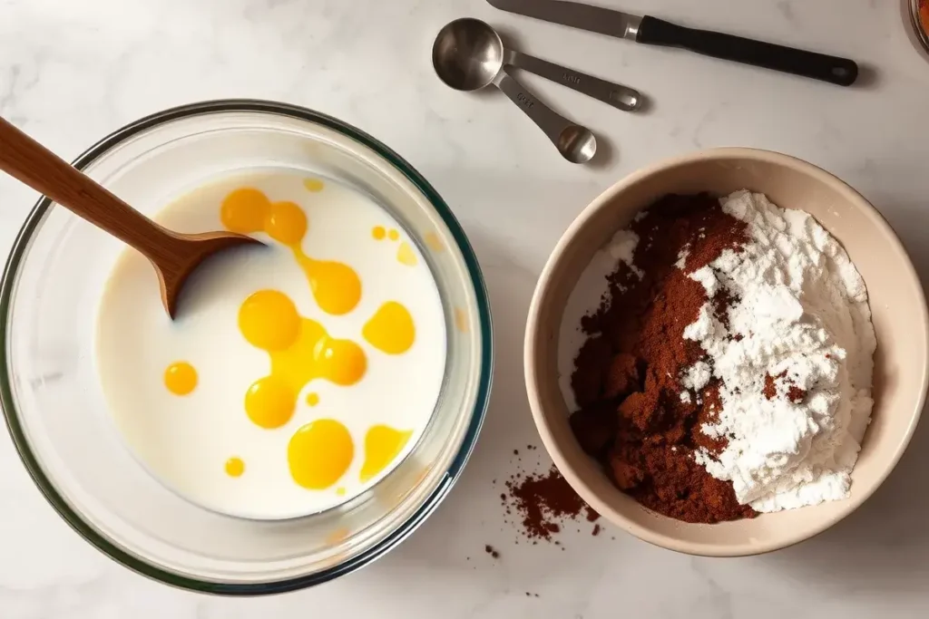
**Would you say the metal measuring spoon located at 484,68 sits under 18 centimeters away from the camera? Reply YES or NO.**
NO.

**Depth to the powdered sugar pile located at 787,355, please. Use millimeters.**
~408 millimeters.

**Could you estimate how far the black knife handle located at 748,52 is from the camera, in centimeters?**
~45.4 centimeters.

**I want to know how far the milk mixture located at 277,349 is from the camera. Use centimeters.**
~45.6 centimeters.

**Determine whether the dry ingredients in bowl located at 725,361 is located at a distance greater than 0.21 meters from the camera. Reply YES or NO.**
YES.

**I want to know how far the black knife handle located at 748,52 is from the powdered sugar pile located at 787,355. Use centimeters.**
~14.5 centimeters.

